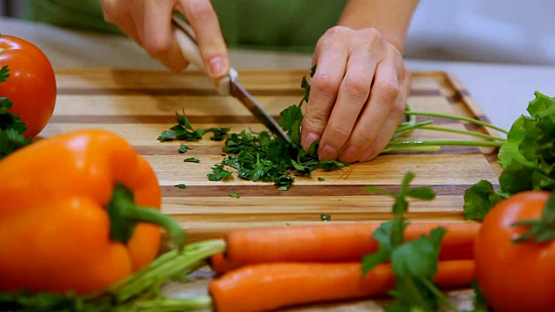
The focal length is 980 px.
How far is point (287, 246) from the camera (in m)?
0.618
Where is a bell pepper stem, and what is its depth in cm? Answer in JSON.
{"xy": [136, 215], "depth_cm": 56.9}
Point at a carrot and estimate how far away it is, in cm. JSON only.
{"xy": [330, 242], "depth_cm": 62.1}
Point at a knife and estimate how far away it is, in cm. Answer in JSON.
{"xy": [224, 82], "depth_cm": 76.1}
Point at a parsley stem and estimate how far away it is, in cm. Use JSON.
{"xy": [457, 118], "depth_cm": 79.9}
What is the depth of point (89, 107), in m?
0.828
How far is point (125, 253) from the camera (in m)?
0.577
